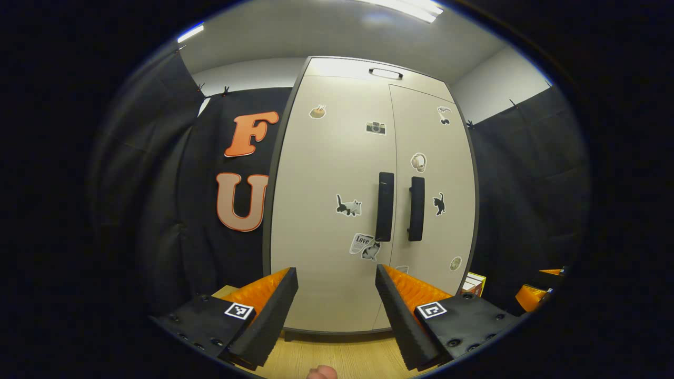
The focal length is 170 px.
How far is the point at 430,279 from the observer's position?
309mm

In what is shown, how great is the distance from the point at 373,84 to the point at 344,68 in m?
0.124

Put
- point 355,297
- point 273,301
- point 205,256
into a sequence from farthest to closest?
point 205,256
point 355,297
point 273,301

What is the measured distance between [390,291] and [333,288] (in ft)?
0.871

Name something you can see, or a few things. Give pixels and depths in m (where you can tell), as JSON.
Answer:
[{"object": "box", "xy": [473, 283]}, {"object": "pale shoe cabinet", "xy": [326, 173], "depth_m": 0.334}]

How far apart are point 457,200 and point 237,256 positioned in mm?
984

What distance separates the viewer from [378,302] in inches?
11.95

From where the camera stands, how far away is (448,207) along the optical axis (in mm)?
330

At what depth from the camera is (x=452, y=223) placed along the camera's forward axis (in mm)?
326

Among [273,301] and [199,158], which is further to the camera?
[199,158]

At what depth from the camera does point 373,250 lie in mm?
316

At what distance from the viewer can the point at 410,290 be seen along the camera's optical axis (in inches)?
3.55

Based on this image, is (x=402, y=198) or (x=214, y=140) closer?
(x=402, y=198)

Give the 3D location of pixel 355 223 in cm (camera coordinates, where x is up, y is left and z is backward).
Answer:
(-7.1, -4.0, -32.3)

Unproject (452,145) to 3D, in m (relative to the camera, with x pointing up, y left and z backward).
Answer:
(0.141, -0.308, -0.351)

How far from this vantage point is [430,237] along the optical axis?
32.0 centimetres

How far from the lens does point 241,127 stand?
2.588ft

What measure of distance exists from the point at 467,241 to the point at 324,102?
54.7 cm
